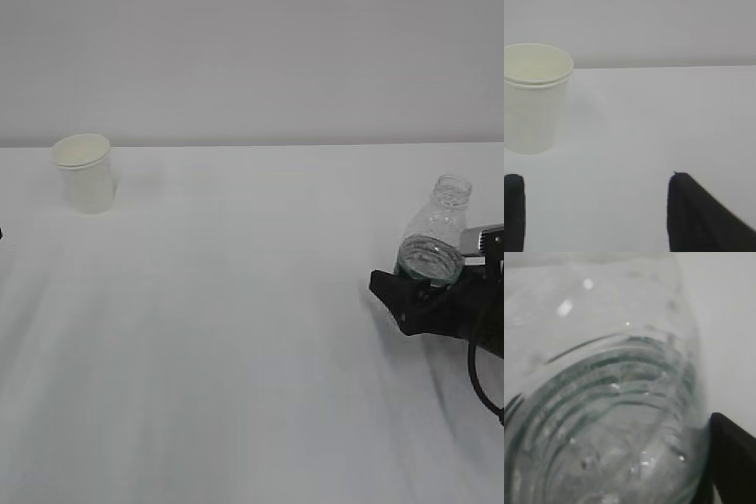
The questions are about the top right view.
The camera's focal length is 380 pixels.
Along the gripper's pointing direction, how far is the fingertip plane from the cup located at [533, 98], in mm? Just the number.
195
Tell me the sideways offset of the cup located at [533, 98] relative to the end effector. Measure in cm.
5.0 to the left
